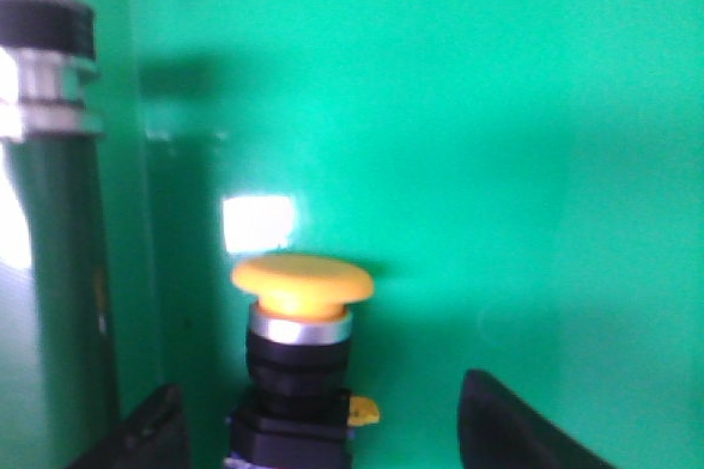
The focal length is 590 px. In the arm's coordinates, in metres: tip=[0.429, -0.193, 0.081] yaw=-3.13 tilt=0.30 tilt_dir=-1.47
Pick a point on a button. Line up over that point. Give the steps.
Button: at (298, 349)
Going straight down, the gripper lands at: (334, 376)
Gap right in the image ≈ -0.009 m
Gap up in the image ≈ 0.007 m
Image right, in the arm's axes = (cos(yaw), sin(yaw)) = (cos(-3.13), sin(-3.13)) = (-1.000, -0.012)
Image up, in the arm's axes = (-sin(yaw), cos(yaw)) = (0.012, -1.000)
Move = gap right × image right + gap up × image up = -0.009 × (-1.000, -0.012) + 0.007 × (0.012, -1.000) = (0.009, -0.007) m
Target = tip + move = (0.429, -0.193) + (0.009, -0.007) = (0.438, -0.200) m
Distance to move = √(0.009² + (-0.007)²) = 0.011 m
Lined up to begin with (within 0.02 m)? 0.011 < 0.02, so yes
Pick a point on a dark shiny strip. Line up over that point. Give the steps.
Dark shiny strip: at (70, 294)
Going straight down, the gripper lands at: (334, 376)
Gap right in the image ≈ -0.052 m
Gap up in the image ≈ 0.026 m
Image right, in the arm's axes = (cos(yaw), sin(yaw)) = (cos(-3.13), sin(-3.13)) = (-1.000, -0.012)
Image up, in the arm's axes = (-sin(yaw), cos(yaw)) = (0.012, -1.000)
Move = gap right × image right + gap up × image up = -0.052 × (-1.000, -0.012) + 0.026 × (0.012, -1.000) = (0.052, -0.025) m
Target = tip + move = (0.429, -0.193) + (0.052, -0.025) = (0.481, -0.218) m
Distance to move = √(0.052² + (-0.025)²) = 0.058 m
Lined up to begin with (within 0.02 m)? 0.058 ≥ 0.02, so no
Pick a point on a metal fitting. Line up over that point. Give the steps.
Metal fitting: at (10, 60)
Going straight down, the gripper lands at: (334, 376)
Gap right in the image ≈ -0.058 m
Gap up in the image ≈ 0.071 m
Image right, in the arm's axes = (cos(yaw), sin(yaw)) = (cos(-3.13), sin(-3.13)) = (-1.000, -0.012)
Image up, in the arm's axes = (-sin(yaw), cos(yaw)) = (0.012, -1.000)
Move = gap right × image right + gap up × image up = -0.058 × (-1.000, -0.012) + 0.071 × (0.012, -1.000) = (0.059, -0.070) m
Target = tip + move = (0.429, -0.193) + (0.059, -0.070) = (0.488, -0.263) m
Distance to move = √(0.059² + (-0.070)²) = 0.092 m
Lined up to begin with (within 0.02 m)? 0.092 ≥ 0.02, so no
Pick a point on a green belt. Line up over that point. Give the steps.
Green belt: at (513, 169)
Going straight down, the gripper lands at: (334, 376)
Gap right in the image ≈ 0.054 m
Gap up in the image ≈ 0.054 m
Image right, in the arm's axes = (cos(yaw), sin(yaw)) = (cos(-3.13), sin(-3.13)) = (-1.000, -0.012)
Image up, in the arm's axes = (-sin(yaw), cos(yaw)) = (0.012, -1.000)
Move = gap right × image right + gap up × image up = 0.054 × (-1.000, -0.012) + 0.054 × (0.012, -1.000) = (-0.053, -0.055) m
Target = tip + move = (0.429, -0.193) + (-0.053, -0.055) = (0.376, -0.248) m
Distance to move = √((-0.053)² + (-0.055)²) = 0.076 m
Lined up to begin with (within 0.02 m)? 0.076 ≥ 0.02, so no
